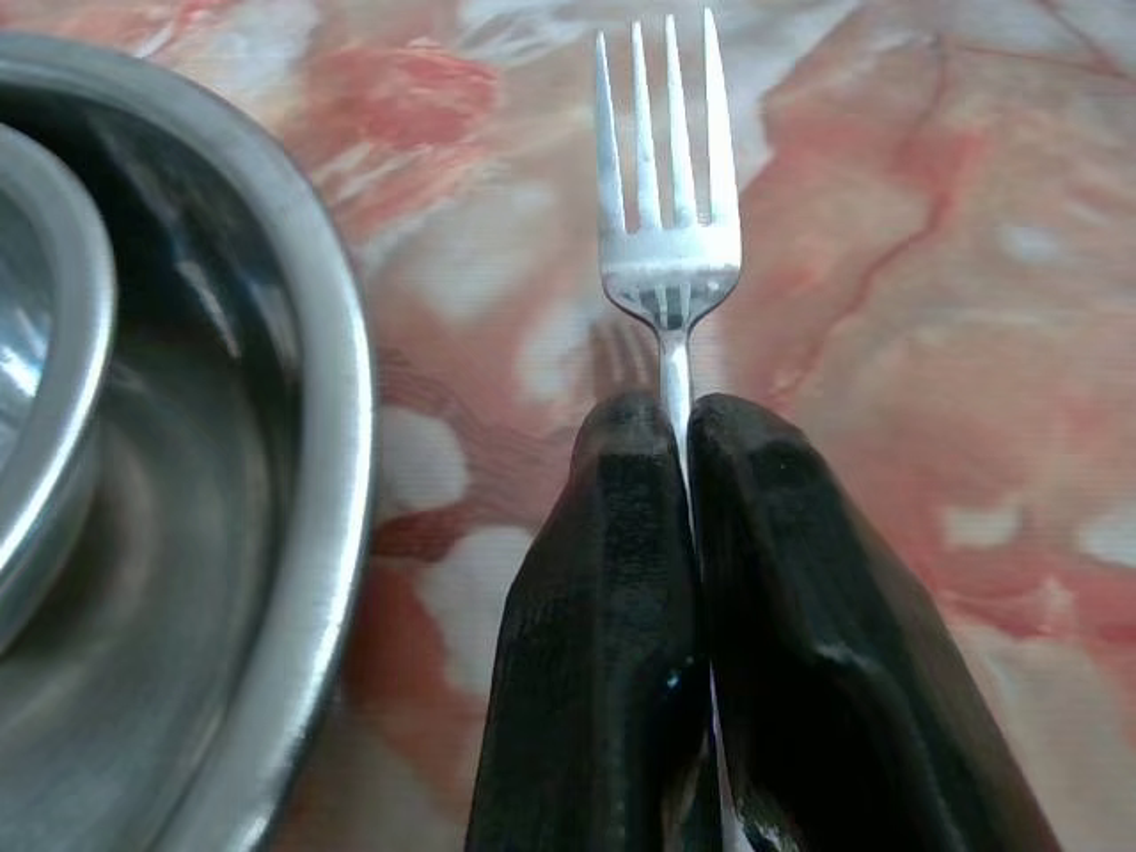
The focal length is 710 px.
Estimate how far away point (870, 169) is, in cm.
16.2
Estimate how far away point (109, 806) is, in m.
0.100
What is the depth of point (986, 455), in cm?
12.6
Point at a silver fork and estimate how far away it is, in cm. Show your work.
Pixel: (668, 274)
Edge pixels: (601, 247), (739, 240)
Size in the image = sqrt((739 - 601)**2 + (247 - 240)**2) = 138 px
Real size ~ 2.5 cm
Distance = focal length * real size / size in the image = 710 * 2.5 / 138 = 12.9 cm
